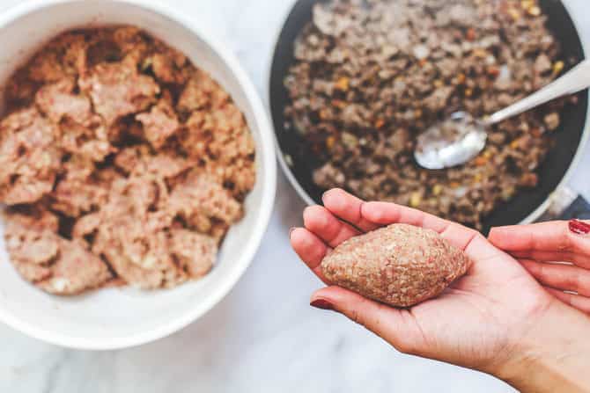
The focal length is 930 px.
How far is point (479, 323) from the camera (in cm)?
60.2
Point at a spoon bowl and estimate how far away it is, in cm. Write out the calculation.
Location: (451, 141)
Edge pixels: (416, 158), (484, 126)
Size in the image = √((484 - 416)² + (158 - 126)²) = 75 px
Actual size ≈ 6.0 cm
Distance from the camera = focal length × actual size / size in the image = 930 × 6.0 / 75 = 74.4 cm
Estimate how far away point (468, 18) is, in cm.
72.6
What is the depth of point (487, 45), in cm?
72.8
